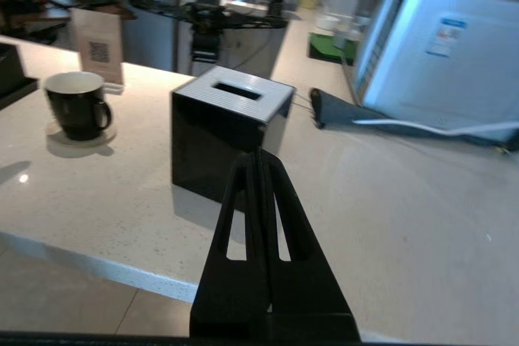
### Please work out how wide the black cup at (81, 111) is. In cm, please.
8.4cm.

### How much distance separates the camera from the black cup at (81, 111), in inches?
19.7in.

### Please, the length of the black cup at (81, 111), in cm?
11.8cm.

